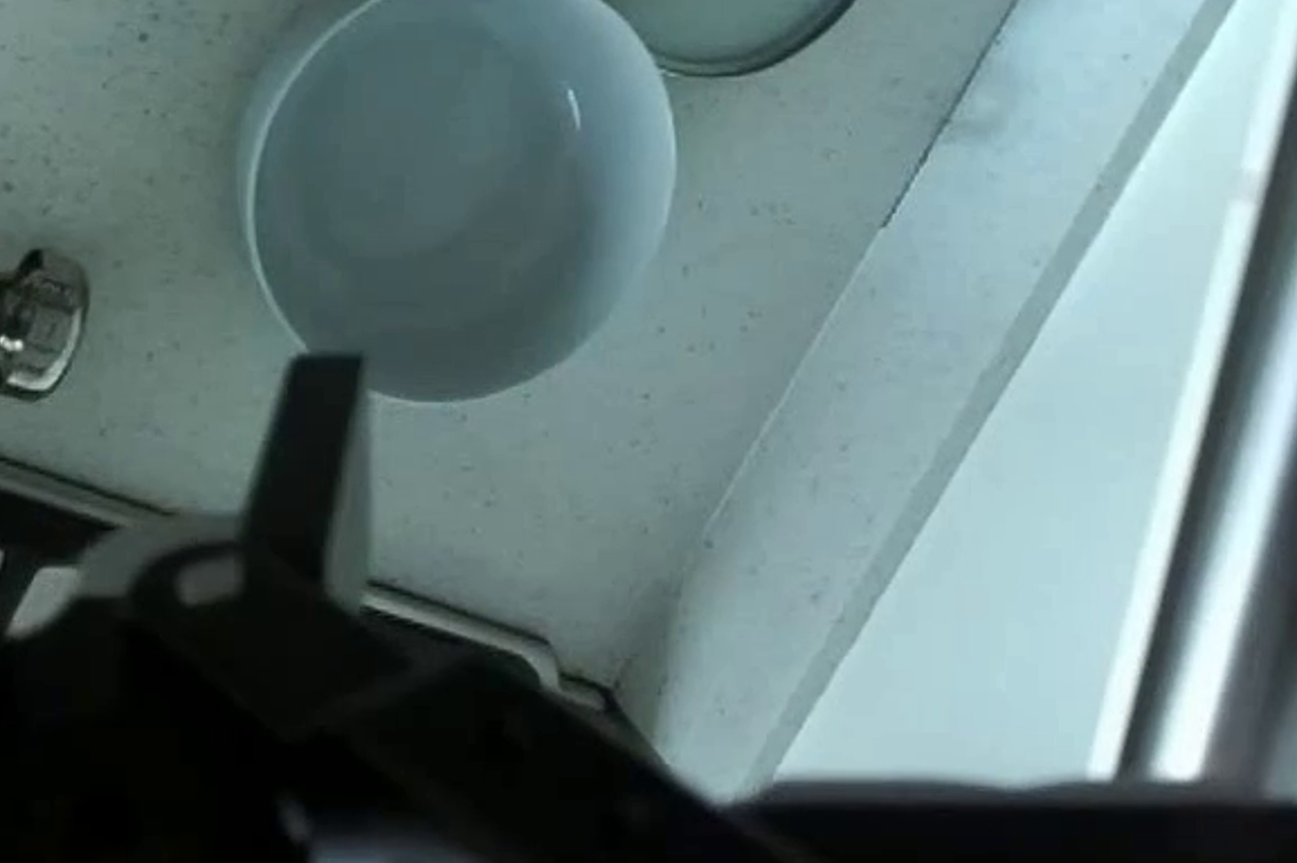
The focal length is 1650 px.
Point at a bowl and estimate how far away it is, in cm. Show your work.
Position in the image: (459, 122)
Edge pixels: (252, 268), (666, 98)
Apparent size = √((666 - 252)² + (268 - 98)²) = 448 px
Real size ≈ 17.5 cm
Depth = focal length · real size / apparent size = 1650 · 17.5 / 448 = 64.5 cm
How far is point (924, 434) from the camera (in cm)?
73.5
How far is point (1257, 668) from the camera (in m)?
0.14
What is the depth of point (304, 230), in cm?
64.7
